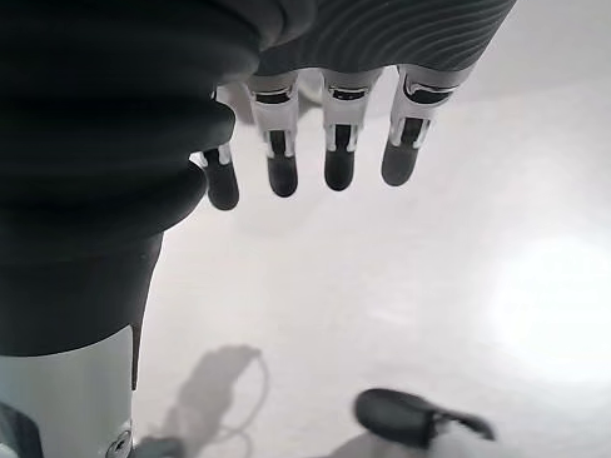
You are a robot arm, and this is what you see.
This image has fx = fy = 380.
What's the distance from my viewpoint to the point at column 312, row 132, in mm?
664
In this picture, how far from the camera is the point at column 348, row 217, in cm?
61.4
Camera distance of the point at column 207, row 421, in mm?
608
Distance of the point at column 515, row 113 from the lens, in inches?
22.3
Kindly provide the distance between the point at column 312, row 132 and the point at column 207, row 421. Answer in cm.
50.1
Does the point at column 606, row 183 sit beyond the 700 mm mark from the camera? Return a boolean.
False
